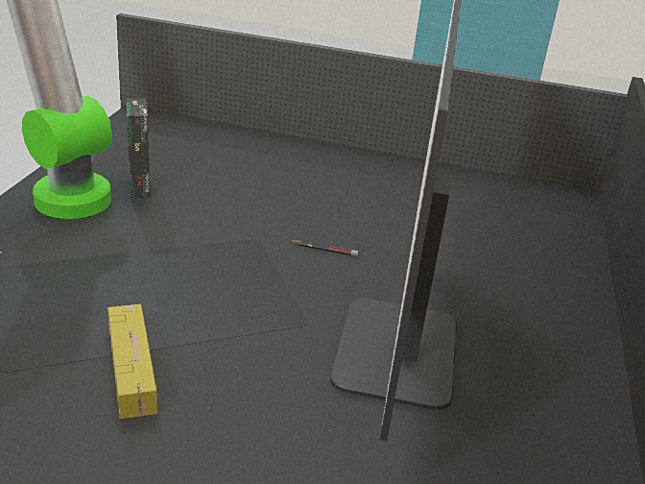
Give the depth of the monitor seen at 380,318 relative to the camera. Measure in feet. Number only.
3.9

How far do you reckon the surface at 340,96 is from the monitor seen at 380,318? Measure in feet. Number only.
2.3

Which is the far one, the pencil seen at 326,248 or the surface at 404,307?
pencil seen at 326,248

